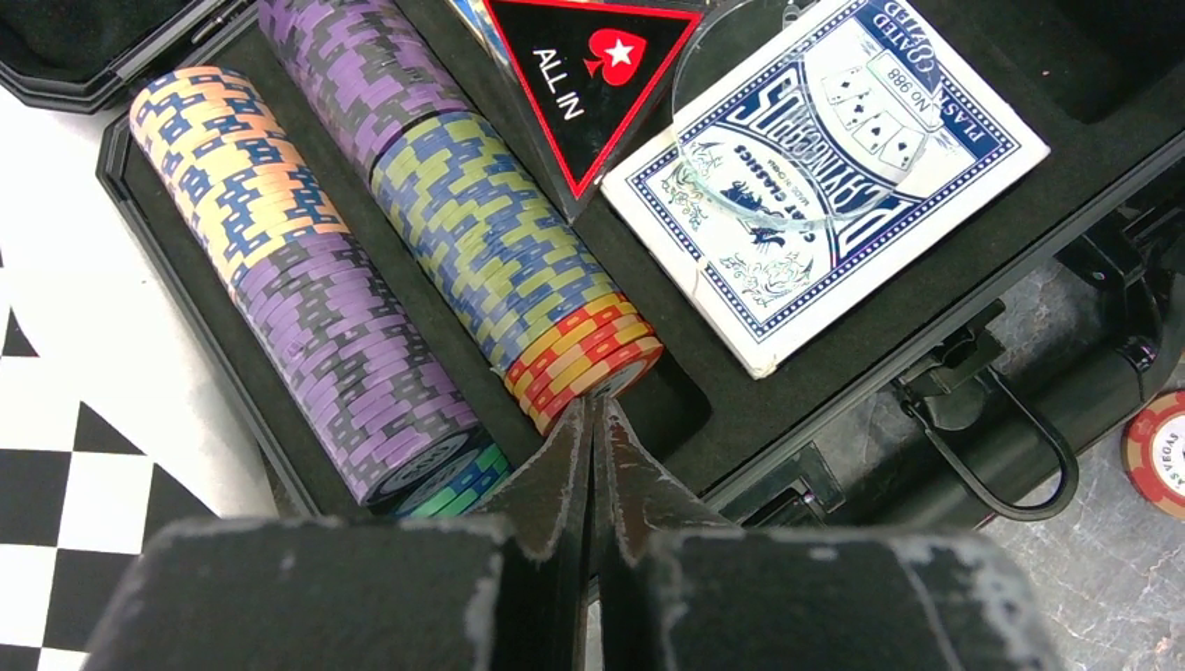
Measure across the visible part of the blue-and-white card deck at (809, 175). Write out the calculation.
Real size ≈ 9.0 cm
Edges: (674, 281), (960, 57)
Size in pixels = sqrt((960 - 674)^2 + (281 - 57)^2) = 363 px
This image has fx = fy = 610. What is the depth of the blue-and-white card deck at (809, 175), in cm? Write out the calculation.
Distance from the camera = focal length * real size / size in pixels = 610 * 9.0 / 363 = 15.1 cm
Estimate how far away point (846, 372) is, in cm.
15.0
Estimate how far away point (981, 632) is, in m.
0.030
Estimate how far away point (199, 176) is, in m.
0.166
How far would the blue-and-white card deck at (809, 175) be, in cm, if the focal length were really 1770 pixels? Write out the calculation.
Distance from the camera = focal length * real size / size in pixels = 1770 * 9.0 / 363 = 43.9 cm
